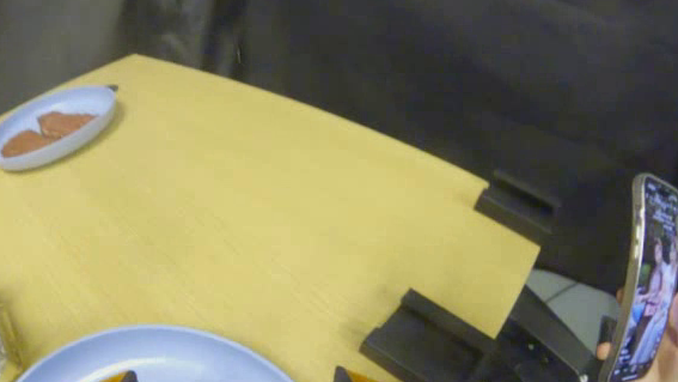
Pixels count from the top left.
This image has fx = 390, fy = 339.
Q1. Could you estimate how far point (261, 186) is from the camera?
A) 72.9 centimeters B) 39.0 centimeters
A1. B)

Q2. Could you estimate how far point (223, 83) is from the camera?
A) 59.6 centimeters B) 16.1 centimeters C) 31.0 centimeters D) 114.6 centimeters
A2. A)

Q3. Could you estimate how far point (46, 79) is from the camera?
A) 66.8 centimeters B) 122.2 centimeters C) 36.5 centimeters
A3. A)

